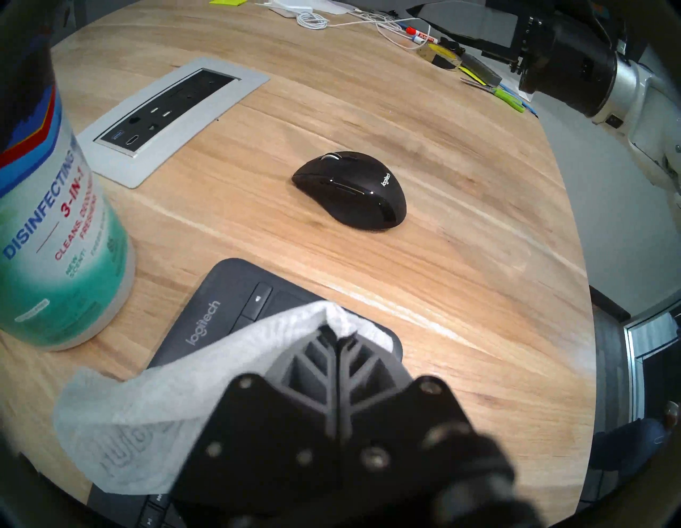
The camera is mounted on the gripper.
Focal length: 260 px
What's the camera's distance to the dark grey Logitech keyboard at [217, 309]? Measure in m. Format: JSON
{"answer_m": 0.149}

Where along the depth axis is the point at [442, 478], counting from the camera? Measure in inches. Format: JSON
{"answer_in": 1.7}

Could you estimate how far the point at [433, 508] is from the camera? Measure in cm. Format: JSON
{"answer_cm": 3.8}

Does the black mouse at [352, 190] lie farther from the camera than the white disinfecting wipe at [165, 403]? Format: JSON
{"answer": true}

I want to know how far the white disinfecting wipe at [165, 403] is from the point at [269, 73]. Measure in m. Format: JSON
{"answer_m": 0.403}

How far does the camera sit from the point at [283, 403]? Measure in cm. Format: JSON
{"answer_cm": 6.8}

